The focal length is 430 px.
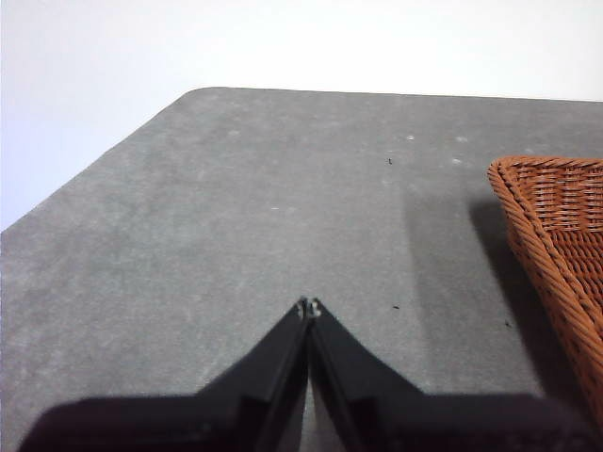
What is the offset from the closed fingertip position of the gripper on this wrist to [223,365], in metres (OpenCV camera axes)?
(-0.051, 0.053, 0.131)

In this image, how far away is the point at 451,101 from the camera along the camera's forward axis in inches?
26.98

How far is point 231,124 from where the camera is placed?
0.597 m

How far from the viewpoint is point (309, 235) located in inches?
14.48

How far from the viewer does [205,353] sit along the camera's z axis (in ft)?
0.859

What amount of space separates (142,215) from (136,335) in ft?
0.494

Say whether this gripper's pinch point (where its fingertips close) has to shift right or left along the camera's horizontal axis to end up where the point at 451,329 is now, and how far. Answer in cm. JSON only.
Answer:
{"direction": "right", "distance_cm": 9.2}

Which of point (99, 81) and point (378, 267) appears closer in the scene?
point (378, 267)

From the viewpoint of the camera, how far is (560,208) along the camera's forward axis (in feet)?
1.178

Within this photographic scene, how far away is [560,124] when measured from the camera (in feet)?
1.953

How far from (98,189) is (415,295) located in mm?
327

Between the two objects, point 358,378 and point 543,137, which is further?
point 543,137

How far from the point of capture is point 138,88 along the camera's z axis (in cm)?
73.4

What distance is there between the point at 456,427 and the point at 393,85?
28.29 inches

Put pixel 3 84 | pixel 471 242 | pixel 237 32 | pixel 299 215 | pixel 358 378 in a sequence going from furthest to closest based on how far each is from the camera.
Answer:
pixel 3 84, pixel 237 32, pixel 299 215, pixel 471 242, pixel 358 378

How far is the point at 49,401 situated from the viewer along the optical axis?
0.234m

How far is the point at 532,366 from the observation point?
0.256 meters

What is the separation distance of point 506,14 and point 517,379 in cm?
58.9

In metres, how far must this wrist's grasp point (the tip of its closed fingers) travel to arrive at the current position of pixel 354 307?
0.178

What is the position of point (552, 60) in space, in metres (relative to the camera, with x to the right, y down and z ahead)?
(0.377, -0.257, 0.664)

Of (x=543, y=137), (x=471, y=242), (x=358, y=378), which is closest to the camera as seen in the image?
(x=358, y=378)

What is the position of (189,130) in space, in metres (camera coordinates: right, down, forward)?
(-0.161, -0.131, 0.581)

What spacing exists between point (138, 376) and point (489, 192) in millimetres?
356

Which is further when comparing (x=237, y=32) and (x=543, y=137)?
(x=237, y=32)

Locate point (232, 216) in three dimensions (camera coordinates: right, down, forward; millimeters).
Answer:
(-70, -10, 393)

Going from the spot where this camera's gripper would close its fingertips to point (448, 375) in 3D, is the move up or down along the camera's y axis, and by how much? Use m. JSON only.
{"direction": "down", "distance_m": 0.057}

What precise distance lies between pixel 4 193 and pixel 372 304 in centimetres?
82.9
